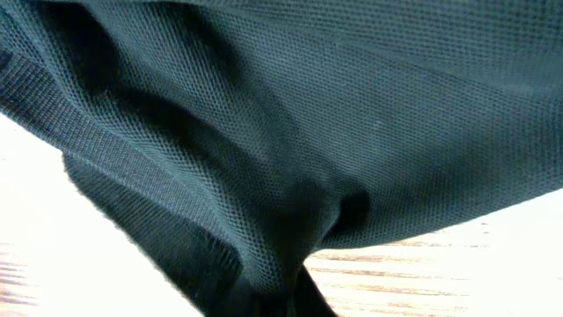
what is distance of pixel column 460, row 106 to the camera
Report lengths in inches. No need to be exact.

3 in

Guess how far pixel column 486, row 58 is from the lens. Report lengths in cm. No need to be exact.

6 cm

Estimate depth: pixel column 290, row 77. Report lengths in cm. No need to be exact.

8 cm

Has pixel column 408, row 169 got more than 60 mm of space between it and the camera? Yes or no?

yes

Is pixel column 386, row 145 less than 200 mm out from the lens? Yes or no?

yes

